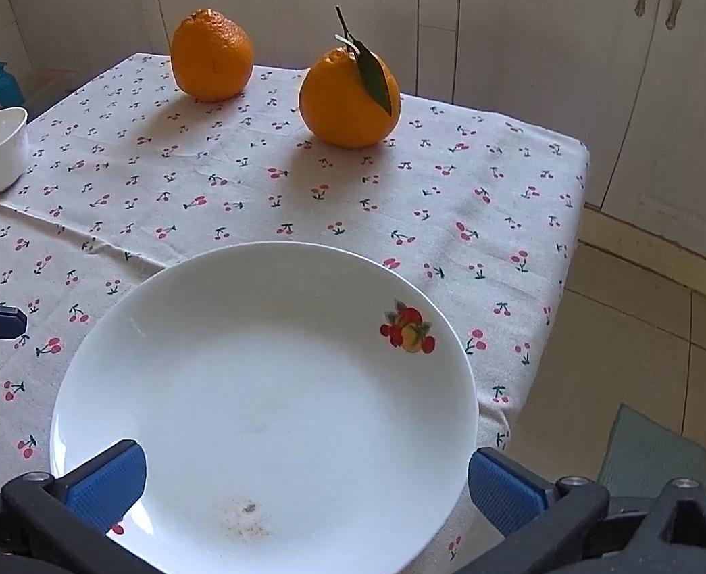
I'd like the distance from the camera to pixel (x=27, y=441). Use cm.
22.8 centimeters

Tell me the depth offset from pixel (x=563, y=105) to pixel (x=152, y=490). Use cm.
-72.6 centimeters

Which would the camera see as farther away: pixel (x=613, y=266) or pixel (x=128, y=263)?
pixel (x=613, y=266)

